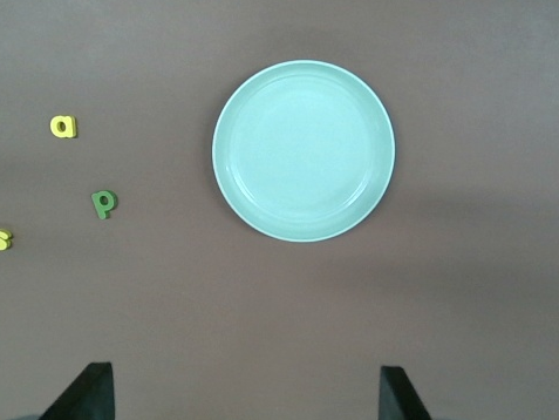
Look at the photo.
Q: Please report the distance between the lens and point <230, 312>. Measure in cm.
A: Roughly 57.4 centimetres.
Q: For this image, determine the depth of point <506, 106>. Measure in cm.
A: Roughly 50.4 centimetres from the viewpoint.
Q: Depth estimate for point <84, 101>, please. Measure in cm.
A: Maybe 50.8 centimetres.
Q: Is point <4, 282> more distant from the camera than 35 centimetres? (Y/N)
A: Y
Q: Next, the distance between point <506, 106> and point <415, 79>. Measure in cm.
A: About 10.9 centimetres apart.
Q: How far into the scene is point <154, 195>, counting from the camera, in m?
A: Somewhere near 0.535 metres.
